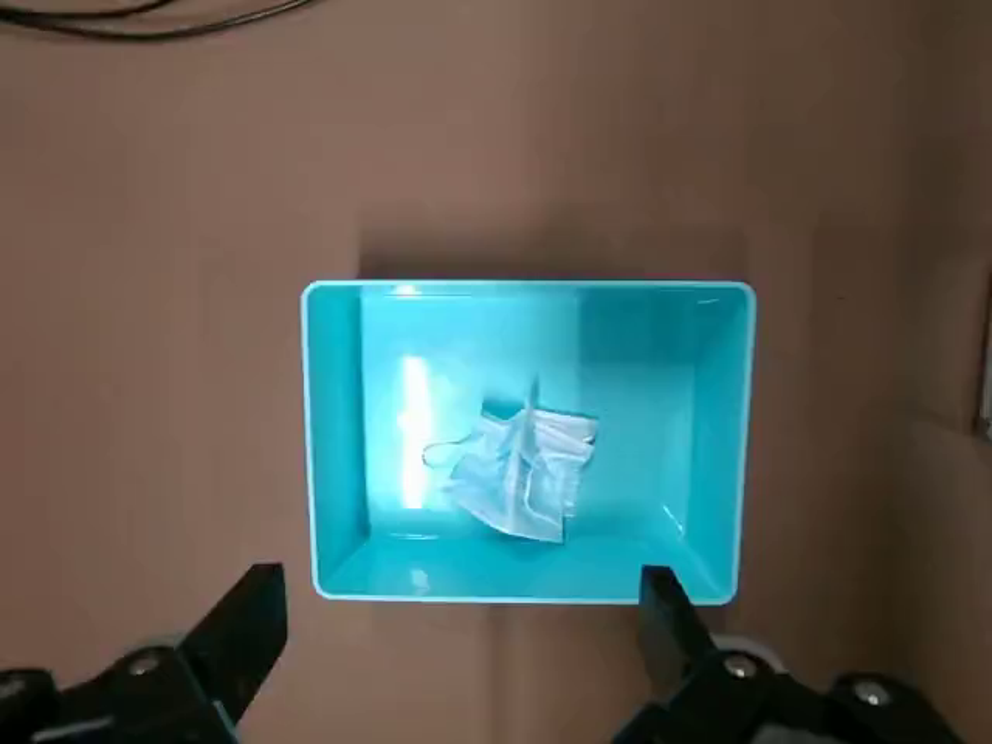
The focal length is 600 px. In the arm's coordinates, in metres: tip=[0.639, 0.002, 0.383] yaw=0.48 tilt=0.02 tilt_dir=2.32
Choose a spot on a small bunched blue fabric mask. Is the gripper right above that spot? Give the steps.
Small bunched blue fabric mask: at (520, 473)
Going straight down, the gripper lands at: (499, 391)
Error right in the picture ~ 0.018 m
Error up in the picture ~ -0.061 m
Picture right, in the arm's axes = (cos(yaw), sin(yaw)) = (cos(0.48), sin(0.48)) = (0.887, 0.462)
Picture up, in the arm's axes = (-sin(yaw), cos(yaw)) = (-0.462, 0.887)
Move = error right * picture right + error up * picture up = 0.018 * (0.887, 0.462) + (-0.061) * (-0.462, 0.887) = (0.044, -0.046) m
Target = tip + move = (0.639, 0.002) + (0.044, -0.046) = (0.683, -0.044) m
Length of the move = sqrt(0.044**2 + (-0.046)**2) = 0.064 m
Lined up (within 0.02 m)? 0.064 >= 0.02, so no
